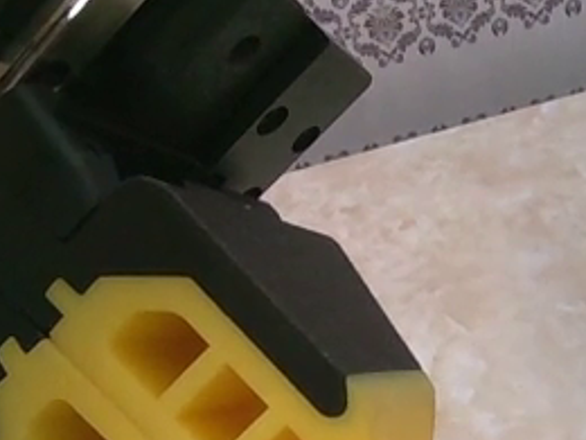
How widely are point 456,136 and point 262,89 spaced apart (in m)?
0.536

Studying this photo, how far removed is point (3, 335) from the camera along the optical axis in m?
0.118

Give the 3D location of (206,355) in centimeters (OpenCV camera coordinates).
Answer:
(-1.1, 1.7, 11.1)

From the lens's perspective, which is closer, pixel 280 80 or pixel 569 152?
pixel 280 80

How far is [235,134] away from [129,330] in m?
0.048

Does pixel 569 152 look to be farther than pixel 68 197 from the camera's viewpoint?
Yes

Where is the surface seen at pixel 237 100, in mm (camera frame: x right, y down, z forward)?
(-9, -20, 148)

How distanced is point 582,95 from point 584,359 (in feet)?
0.933

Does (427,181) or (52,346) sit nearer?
(52,346)

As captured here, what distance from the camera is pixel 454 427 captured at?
1.433 ft

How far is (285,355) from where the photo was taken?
10.8cm

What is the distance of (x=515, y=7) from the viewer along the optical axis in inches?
27.83

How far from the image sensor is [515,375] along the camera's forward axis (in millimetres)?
455

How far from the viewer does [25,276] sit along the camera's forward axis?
11.5cm

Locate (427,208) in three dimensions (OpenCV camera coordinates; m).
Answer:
(0.090, -0.007, 0.599)

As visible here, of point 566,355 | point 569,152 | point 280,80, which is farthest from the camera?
point 569,152

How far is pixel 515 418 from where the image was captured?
43.2 centimetres

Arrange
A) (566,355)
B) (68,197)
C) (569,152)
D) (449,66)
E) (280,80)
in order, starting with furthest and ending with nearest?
(449,66), (569,152), (566,355), (280,80), (68,197)

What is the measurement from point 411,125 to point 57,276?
652 mm

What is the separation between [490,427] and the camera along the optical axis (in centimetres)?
43.2

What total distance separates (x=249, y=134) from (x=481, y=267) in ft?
1.329

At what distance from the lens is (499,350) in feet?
1.553
